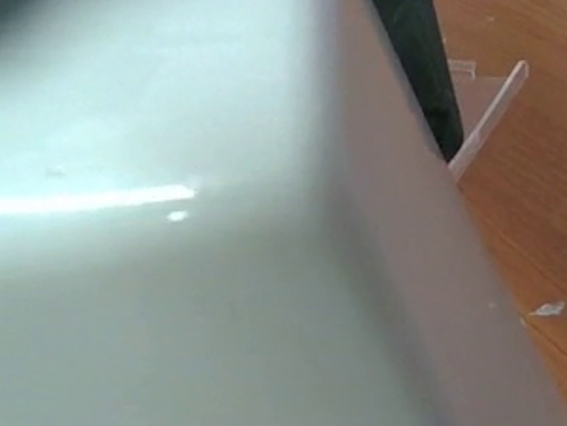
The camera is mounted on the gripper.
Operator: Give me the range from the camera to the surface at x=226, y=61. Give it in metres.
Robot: 0.053 metres.
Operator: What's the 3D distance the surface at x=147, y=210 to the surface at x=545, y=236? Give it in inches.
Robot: 10.9 inches.
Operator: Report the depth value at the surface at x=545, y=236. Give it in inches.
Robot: 11.7 inches.
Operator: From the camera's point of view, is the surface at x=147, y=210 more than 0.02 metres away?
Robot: Yes.
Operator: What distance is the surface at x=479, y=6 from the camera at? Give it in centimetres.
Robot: 45.8 centimetres.
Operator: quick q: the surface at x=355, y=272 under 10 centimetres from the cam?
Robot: Yes.
